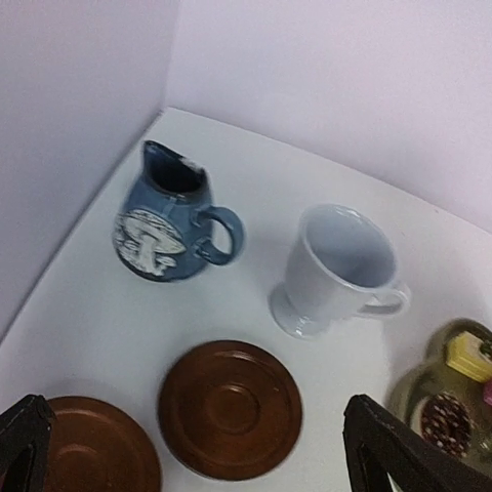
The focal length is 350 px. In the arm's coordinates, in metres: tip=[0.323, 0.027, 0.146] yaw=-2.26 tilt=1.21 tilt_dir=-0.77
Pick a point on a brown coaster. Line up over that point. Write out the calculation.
Brown coaster: at (231, 405)
Going straight down, the gripper lands at: (153, 469)
Error right in the picture ≈ 0.054 m
Error up in the picture ≈ 0.050 m
Picture right, in the arm's axes = (cos(yaw), sin(yaw)) = (cos(-2.26), sin(-2.26)) = (-0.636, -0.772)
Picture up, in the arm's axes = (-sin(yaw), cos(yaw)) = (0.772, -0.636)
Move = error right × picture right + error up × picture up = 0.054 × (-0.636, -0.772) + 0.050 × (0.772, -0.636) = (0.004, -0.073) m
Goal = tip + move = (0.323, 0.027) + (0.004, -0.073) = (0.327, -0.046) m
Distance to move = √(0.004² + (-0.073)²) = 0.073 m
Lined up already (within 0.02 m)? 0.073 ≥ 0.02, so no
